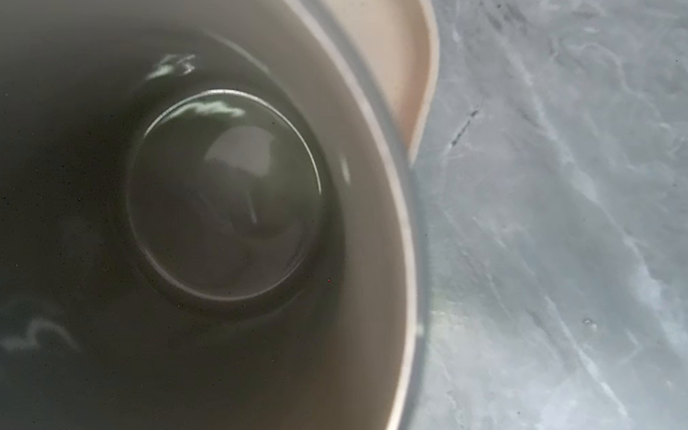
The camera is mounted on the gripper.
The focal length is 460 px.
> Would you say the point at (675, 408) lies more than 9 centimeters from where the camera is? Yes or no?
Yes.
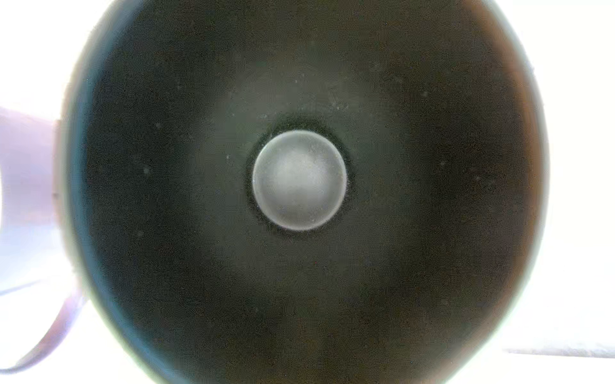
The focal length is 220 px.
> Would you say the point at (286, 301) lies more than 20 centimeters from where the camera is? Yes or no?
No.
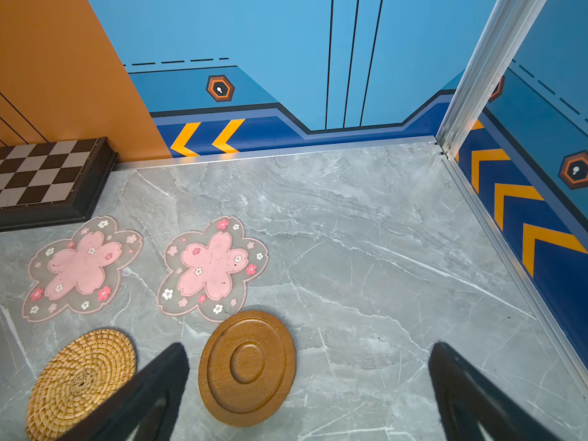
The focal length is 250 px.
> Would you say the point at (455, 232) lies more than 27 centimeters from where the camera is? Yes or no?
Yes.
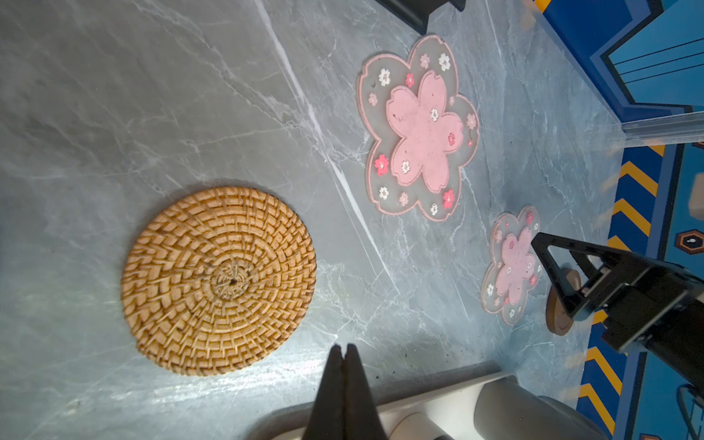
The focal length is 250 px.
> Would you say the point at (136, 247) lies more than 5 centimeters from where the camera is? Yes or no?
Yes.
